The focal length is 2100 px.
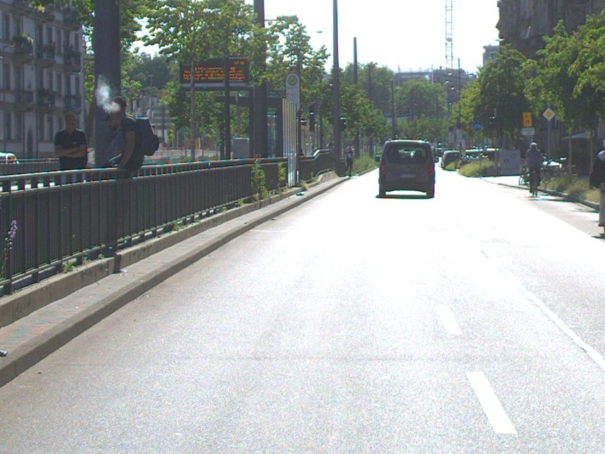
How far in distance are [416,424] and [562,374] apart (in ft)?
9.30

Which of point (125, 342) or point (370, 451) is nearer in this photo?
point (370, 451)

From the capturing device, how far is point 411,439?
11374mm

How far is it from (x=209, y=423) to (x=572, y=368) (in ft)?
12.7

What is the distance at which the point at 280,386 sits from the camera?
1375 cm

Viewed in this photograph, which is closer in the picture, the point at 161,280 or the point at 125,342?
the point at 125,342

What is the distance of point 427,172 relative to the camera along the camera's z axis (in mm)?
65361

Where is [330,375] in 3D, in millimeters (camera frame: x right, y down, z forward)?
(189, 1004, 14275)

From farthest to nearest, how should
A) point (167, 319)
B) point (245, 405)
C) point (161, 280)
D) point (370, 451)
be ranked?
point (161, 280) → point (167, 319) → point (245, 405) → point (370, 451)

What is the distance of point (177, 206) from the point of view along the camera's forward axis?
95.1 feet

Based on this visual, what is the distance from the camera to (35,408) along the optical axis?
1249 cm

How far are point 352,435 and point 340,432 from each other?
6.9 inches

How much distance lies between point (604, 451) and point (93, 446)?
8.77 ft

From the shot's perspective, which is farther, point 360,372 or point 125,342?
point 125,342

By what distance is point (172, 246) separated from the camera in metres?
27.3

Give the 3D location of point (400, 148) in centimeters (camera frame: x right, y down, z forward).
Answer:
(304, -244, 6540)

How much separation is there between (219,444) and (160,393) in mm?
2229

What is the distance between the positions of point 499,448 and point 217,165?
79.7 ft

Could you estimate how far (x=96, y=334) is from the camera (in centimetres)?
1680

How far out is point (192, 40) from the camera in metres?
41.9

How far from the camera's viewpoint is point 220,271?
25590 millimetres

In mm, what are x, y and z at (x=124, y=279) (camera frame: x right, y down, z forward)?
(-1887, 545, 22332)

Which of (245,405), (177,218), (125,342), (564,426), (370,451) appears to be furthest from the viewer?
(177,218)
